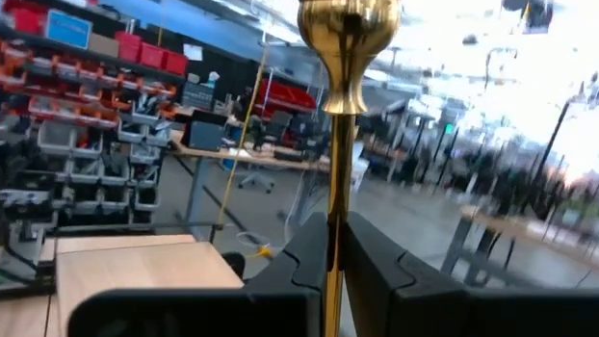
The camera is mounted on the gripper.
depth order the spot at <305, 96> vs the spot at <254, 197> - farther	The spot at <305, 96>
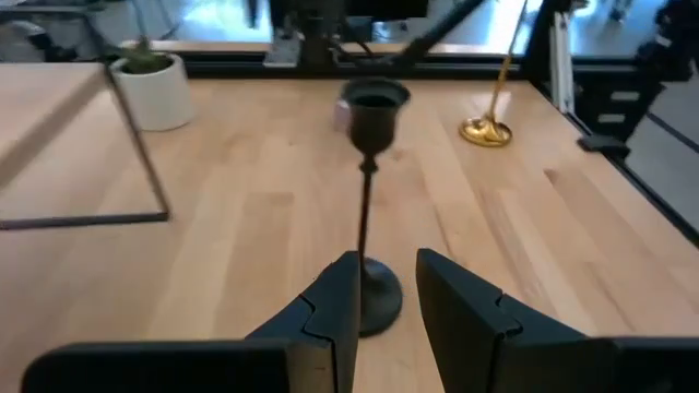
depth order the spot at <425, 45> vs the spot at <181, 225> - farther	The spot at <425, 45>
